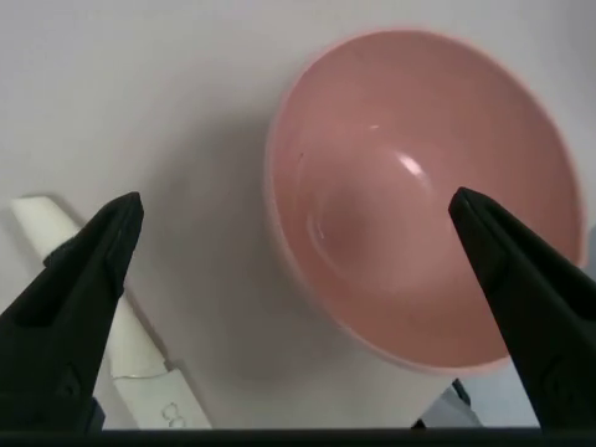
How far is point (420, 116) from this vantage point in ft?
0.76

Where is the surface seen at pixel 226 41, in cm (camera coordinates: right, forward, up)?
(-4.7, 26.0, 11.7)

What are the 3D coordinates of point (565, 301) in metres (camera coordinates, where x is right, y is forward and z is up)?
(0.057, 0.091, -0.017)

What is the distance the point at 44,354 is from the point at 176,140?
0.18m

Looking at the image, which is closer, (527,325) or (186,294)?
(527,325)

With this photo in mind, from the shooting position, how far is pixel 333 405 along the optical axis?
0.730 ft

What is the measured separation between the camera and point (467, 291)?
0.21 m

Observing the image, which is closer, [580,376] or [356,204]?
[580,376]

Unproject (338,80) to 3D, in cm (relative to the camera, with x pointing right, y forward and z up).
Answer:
(2.0, 21.0, 7.3)

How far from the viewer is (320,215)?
23.2cm

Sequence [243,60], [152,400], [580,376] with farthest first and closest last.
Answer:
[243,60], [152,400], [580,376]

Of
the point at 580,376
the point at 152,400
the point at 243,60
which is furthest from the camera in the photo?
the point at 243,60

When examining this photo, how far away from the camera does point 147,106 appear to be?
0.23 metres

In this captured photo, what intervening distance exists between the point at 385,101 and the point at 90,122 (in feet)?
0.54

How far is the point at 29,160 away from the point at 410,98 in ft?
0.68

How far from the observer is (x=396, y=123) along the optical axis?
0.777ft

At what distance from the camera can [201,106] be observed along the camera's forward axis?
244 millimetres

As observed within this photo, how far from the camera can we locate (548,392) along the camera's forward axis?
0.292ft

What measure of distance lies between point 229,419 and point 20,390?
16.1 cm

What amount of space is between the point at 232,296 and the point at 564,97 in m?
0.30

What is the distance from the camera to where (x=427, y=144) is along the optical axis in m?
0.24

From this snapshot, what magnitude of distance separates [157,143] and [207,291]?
0.295ft
